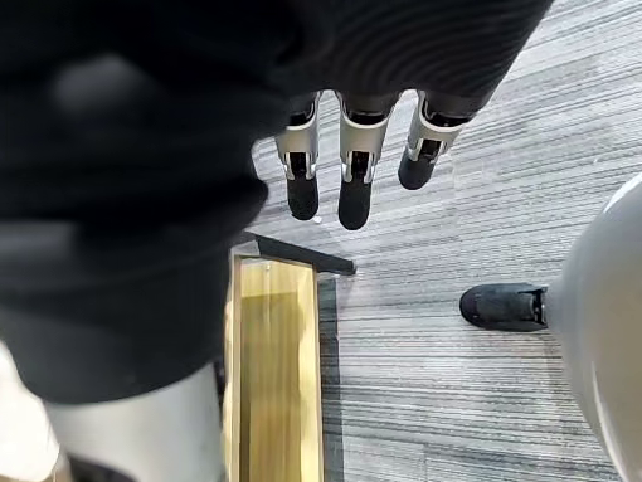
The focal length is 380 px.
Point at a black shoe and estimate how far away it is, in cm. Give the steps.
Pixel: (511, 306)
Edges: (502, 283), (502, 330)
Span in pixels = 330 - 283 = 47 px
True span ≈ 6.3 cm
Depth = focal length * true span / span in pixels = 380 * 6.3 / 47 = 50.9 cm
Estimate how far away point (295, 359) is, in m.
0.575
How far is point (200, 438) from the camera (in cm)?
6.5
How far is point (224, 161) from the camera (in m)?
0.053
